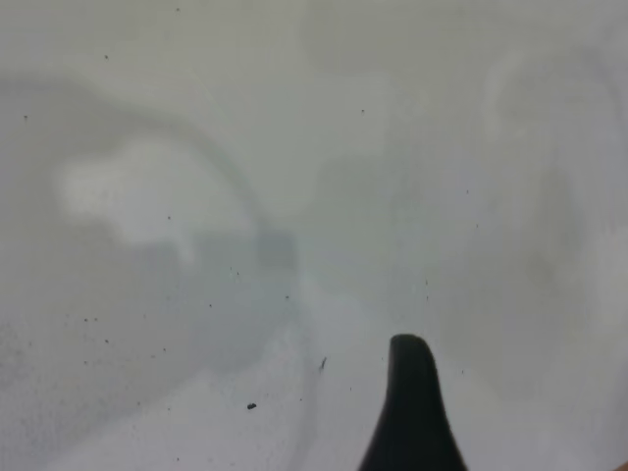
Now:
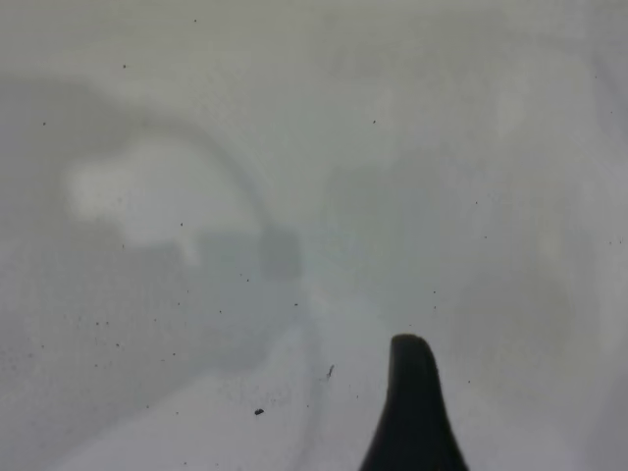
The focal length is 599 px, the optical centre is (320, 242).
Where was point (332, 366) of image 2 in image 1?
[324, 358]
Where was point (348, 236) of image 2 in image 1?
[341, 233]
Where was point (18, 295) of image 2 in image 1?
[11, 295]
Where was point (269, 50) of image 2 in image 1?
[260, 47]
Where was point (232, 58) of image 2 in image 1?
[223, 56]
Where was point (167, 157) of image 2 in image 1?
[158, 156]
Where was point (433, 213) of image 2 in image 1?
[425, 208]
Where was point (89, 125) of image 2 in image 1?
[80, 124]
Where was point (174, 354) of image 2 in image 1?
[167, 351]
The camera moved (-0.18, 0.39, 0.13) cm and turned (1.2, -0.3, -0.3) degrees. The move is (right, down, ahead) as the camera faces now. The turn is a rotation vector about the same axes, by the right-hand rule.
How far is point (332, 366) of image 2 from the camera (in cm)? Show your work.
Same point in image 1: (324, 358)
Lens distortion: small
With the camera's turn undone = (324, 358) rotated by (-1.2, 0.3, 0.3) degrees = (327, 371)
Disparity in x = 327 - 332 = -5 px, too small to triangulate
Depth: about 26.8 cm
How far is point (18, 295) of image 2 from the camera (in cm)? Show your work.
Same point in image 1: (11, 295)
Lens distortion: small
With the camera's turn undone = (11, 295) rotated by (-1.2, 0.3, 0.3) degrees = (14, 306)
Disparity in y = 306 - 295 = 11 px
Pixels from centre = 306 - 242 = 64 px
Depth = (focal length * move down - pixels from centre * move ahead) / disparity = (599 * 0.39 - 64 * 0.13) / 11 = (233.61 - 8.32) / 11 = 225.29 / 11 = 20.5 cm
